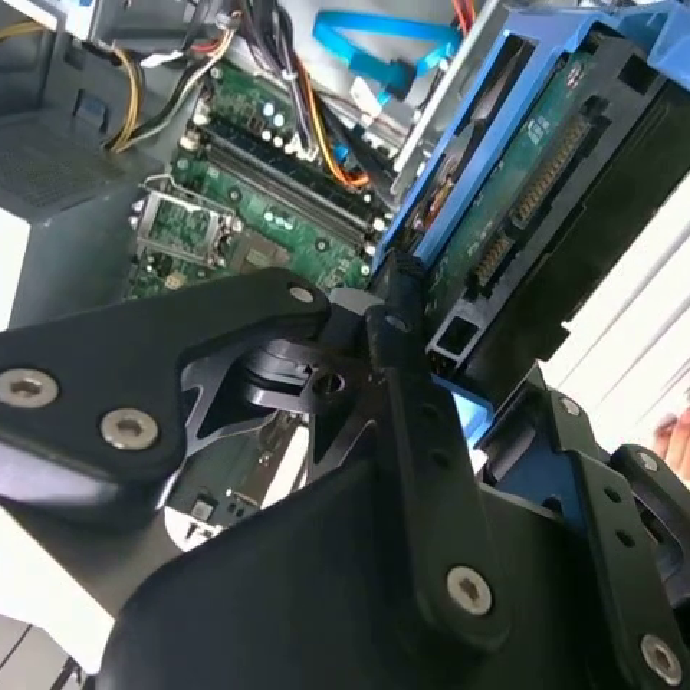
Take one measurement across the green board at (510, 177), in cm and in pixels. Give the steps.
Real size ≈ 6.2 cm
Edges: (427, 310), (587, 56)
Apparent size = sqrt((587 - 427)^2 + (310 - 56)^2) = 300 px
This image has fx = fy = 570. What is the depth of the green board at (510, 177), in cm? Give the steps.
Depth = focal length * real size / apparent size = 570 * 6.2 / 300 = 11.8 cm
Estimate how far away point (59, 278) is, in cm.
36.7
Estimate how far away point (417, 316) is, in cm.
12.4
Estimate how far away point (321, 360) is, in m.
0.107
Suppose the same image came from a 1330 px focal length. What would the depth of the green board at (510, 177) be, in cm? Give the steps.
Depth = focal length * real size / apparent size = 1330 * 6.2 / 300 = 27.5 cm
